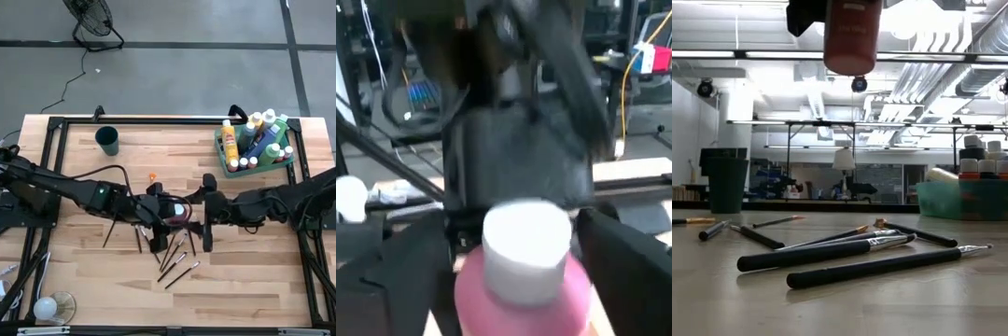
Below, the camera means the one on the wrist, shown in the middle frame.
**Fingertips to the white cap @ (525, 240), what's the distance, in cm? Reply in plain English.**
My estimate: 1.4 cm.

